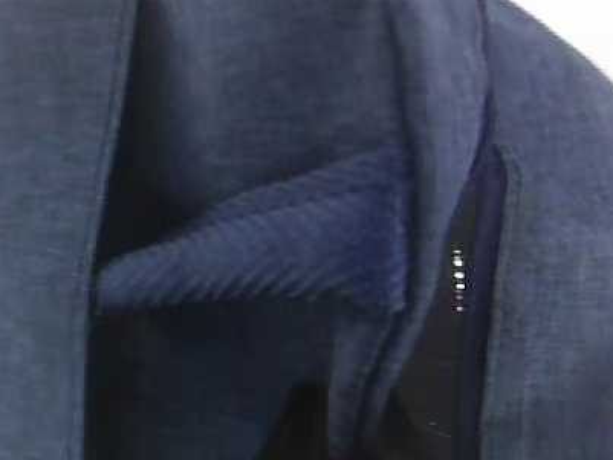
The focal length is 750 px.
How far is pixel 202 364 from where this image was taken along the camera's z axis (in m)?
0.118

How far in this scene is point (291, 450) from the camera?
94 millimetres

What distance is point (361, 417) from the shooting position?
0.101 metres

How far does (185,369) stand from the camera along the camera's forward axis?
0.119 meters

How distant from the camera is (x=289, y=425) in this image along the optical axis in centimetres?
10.0
